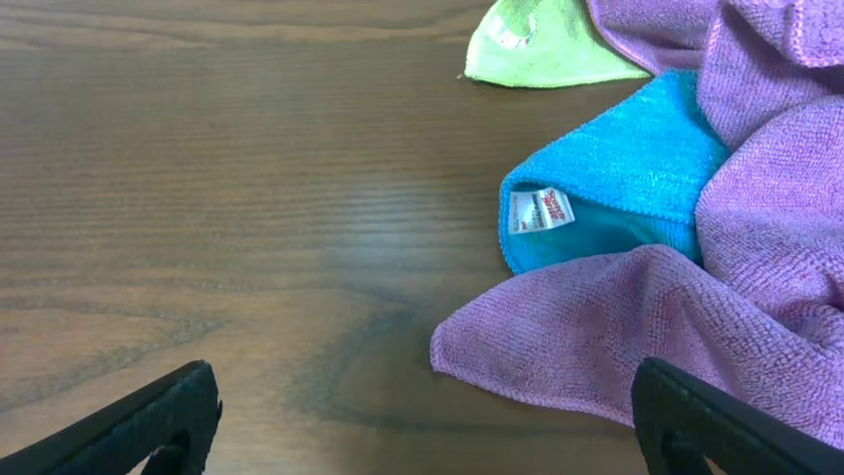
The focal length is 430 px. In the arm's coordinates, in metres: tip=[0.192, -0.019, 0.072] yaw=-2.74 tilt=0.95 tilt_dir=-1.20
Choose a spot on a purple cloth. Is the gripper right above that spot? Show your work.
Purple cloth: pixel (549, 342)
Going straight down, the gripper lands at: (410, 431)
Error right in the image ≈ 0.052 m
Error up in the image ≈ 0.029 m
Image right, in the arm's axes = (cos(yaw), sin(yaw)) = (cos(-2.74), sin(-2.74)) = (-0.920, -0.391)
Image up, in the arm's axes = (-sin(yaw), cos(yaw)) = (0.391, -0.920)
Move = error right × image right + error up × image up = 0.052 × (-0.920, -0.391) + 0.029 × (0.391, -0.920) = (-0.037, -0.047) m
Target = tip + move = (0.192, -0.019) + (-0.037, -0.047) = (0.155, -0.066) m
Length of the move = √((-0.037)² + (-0.047)²) = 0.060 m
Lined up (within 0.02 m)? 0.060 ≥ 0.02, so no
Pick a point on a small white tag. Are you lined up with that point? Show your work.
Small white tag: pixel (541, 209)
Going straight down, the gripper lands at: (410, 431)
Error right in the image ≈ 0.061 m
Error up in the image ≈ 0.098 m
Image right, in the arm's axes = (cos(yaw), sin(yaw)) = (cos(-2.74), sin(-2.74)) = (-0.920, -0.391)
Image up, in the arm's axes = (-sin(yaw), cos(yaw)) = (0.391, -0.920)
Move = error right × image right + error up × image up = 0.061 × (-0.920, -0.391) + 0.098 × (0.391, -0.920) = (-0.018, -0.114) m
Target = tip + move = (0.192, -0.019) + (-0.018, -0.114) = (0.174, -0.133) m
Length of the move = √((-0.018)² + (-0.114)²) = 0.115 m
Lined up (within 0.02 m)? 0.115 ≥ 0.02, so no
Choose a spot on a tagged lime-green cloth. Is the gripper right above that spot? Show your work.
Tagged lime-green cloth: pixel (537, 48)
Going straight down, the gripper lands at: (410, 431)
Error right in the image ≈ 0.071 m
Error up in the image ≈ 0.202 m
Image right, in the arm's axes = (cos(yaw), sin(yaw)) = (cos(-2.74), sin(-2.74)) = (-0.920, -0.391)
Image up, in the arm's axes = (-sin(yaw), cos(yaw)) = (0.391, -0.920)
Move = error right × image right + error up × image up = 0.071 × (-0.920, -0.391) + 0.202 × (0.391, -0.920) = (0.014, -0.214) m
Target = tip + move = (0.192, -0.019) + (0.014, -0.214) = (0.206, -0.233) m
Length of the move = √(0.014² + (-0.214)²) = 0.214 m
Lined up (within 0.02 m)? 0.214 ≥ 0.02, so no
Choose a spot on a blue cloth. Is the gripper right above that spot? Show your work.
Blue cloth: pixel (631, 165)
Going straight down, the gripper lands at: (410, 431)
Error right in the image ≈ 0.100 m
Error up in the image ≈ 0.111 m
Image right, in the arm's axes = (cos(yaw), sin(yaw)) = (cos(-2.74), sin(-2.74)) = (-0.920, -0.391)
Image up, in the arm's axes = (-sin(yaw), cos(yaw)) = (0.391, -0.920)
Move = error right × image right + error up × image up = 0.100 × (-0.920, -0.391) + 0.111 × (0.391, -0.920) = (-0.049, -0.141) m
Target = tip + move = (0.192, -0.019) + (-0.049, -0.141) = (0.143, -0.160) m
Length of the move = √((-0.049)² + (-0.141)²) = 0.149 m
Lined up (within 0.02 m)? 0.149 ≥ 0.02, so no
